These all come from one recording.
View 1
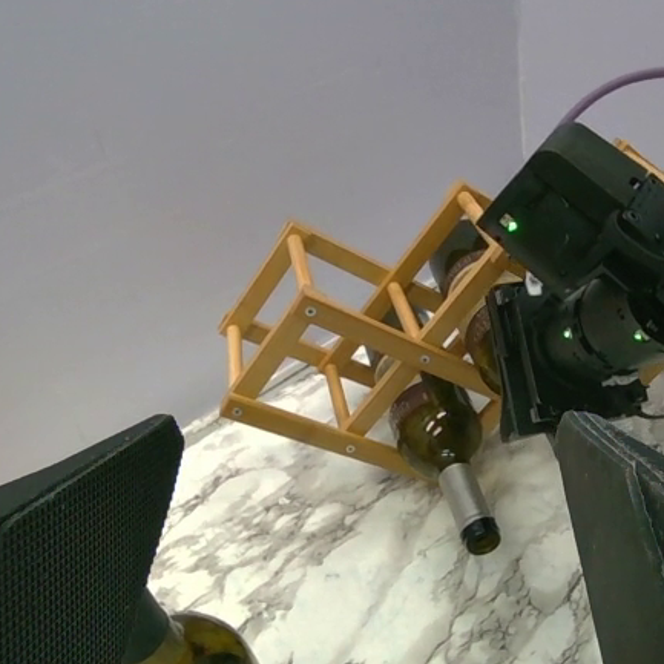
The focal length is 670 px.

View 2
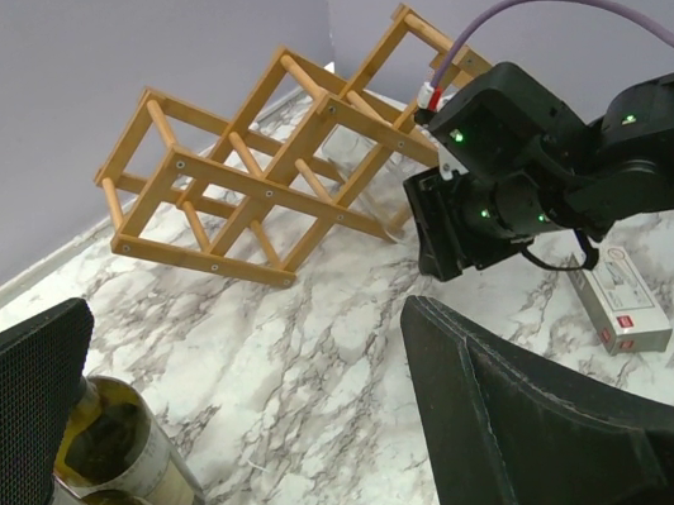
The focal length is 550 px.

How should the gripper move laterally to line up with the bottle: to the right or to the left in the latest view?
left
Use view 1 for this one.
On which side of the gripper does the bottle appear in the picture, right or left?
right
